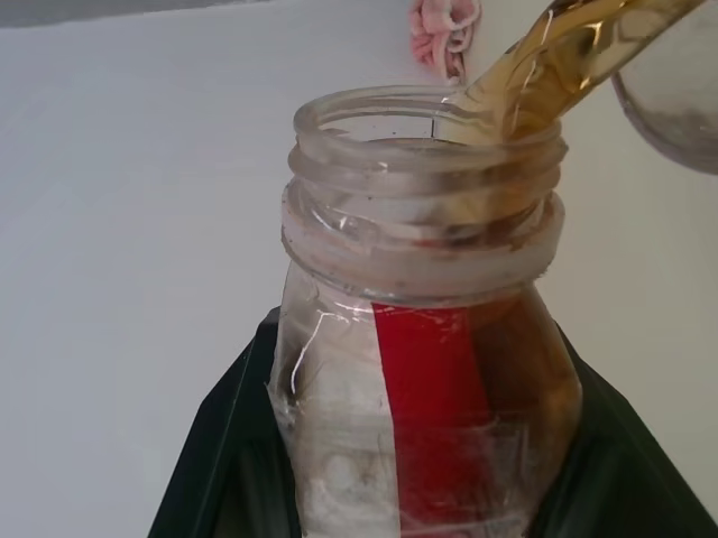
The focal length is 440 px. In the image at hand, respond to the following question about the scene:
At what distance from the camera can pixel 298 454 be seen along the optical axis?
0.065 m

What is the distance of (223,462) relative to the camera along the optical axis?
2.31 inches

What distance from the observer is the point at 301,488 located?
0.214 feet

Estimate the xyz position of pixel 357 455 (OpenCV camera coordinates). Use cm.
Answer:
(0.0, 2.6, 6.3)

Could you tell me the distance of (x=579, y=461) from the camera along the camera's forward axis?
0.211ft

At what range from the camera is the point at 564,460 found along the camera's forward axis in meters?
0.065

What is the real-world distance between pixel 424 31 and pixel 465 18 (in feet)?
0.214

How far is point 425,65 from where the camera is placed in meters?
0.651

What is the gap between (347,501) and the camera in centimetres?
6.4

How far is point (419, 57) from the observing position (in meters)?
0.637

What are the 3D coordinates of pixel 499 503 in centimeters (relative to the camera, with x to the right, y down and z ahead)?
(2.0, 3.3, 6.3)

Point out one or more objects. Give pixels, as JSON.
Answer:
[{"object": "red label strip", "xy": [432, 416]}]
